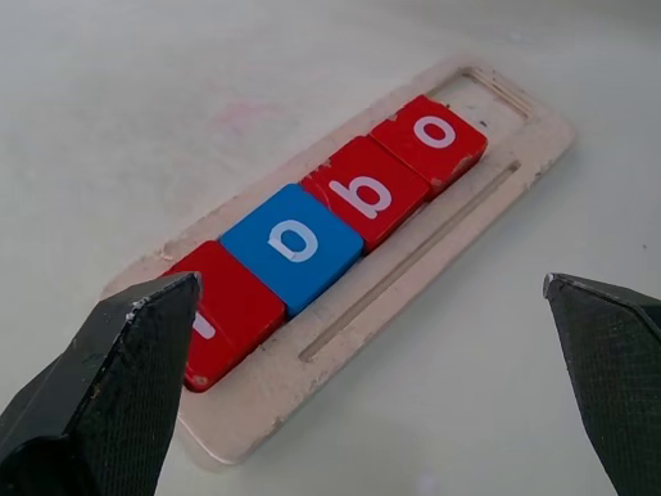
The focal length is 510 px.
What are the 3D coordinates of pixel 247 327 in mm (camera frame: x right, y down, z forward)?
(-22, 21, 132)

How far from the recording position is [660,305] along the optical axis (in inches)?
2.99

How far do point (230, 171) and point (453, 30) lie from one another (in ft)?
0.41

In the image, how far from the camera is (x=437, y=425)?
13.5cm

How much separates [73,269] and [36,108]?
6.7 cm

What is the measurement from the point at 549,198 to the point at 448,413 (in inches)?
3.57

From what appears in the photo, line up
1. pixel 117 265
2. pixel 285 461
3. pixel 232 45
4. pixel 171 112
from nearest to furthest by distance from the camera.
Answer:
pixel 285 461, pixel 117 265, pixel 171 112, pixel 232 45

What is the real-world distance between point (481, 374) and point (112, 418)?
109 millimetres

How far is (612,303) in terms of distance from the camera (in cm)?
8.0

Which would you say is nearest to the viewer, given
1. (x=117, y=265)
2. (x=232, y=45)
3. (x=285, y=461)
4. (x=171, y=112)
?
(x=285, y=461)

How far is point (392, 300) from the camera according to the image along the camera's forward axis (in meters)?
0.15

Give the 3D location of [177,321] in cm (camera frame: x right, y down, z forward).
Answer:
(-2.7, 1.3, 8.9)

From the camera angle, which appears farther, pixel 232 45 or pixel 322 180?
pixel 232 45

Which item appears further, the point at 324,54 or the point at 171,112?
the point at 324,54

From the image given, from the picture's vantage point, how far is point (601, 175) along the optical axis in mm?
191

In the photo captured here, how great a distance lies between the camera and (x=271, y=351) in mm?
134

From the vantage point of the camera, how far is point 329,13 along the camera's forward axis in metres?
0.22

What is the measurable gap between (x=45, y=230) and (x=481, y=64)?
0.18 meters

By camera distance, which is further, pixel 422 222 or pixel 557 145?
pixel 557 145

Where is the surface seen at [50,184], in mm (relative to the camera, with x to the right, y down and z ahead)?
(-89, -20, 159)

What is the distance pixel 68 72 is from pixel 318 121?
0.09 m

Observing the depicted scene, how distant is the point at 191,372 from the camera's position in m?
0.12

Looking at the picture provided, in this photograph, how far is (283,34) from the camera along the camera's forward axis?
0.684 feet
